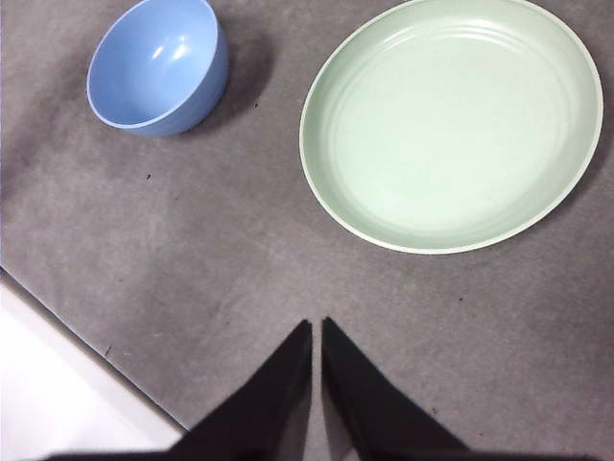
If the image is split into two equal columns numbered 0 and 1 from the right, which holds the green plate at (451,122), column 1 or column 0?
=> Column 0.
If the blue bowl at (158,67) were pushed a little toward the right edge of the frame, would it get farther from the centre?
=> No.
If you cut the picture in two and binned the half without the blue bowl at (158,67), which half, left or right, did you bin?
=> Right.
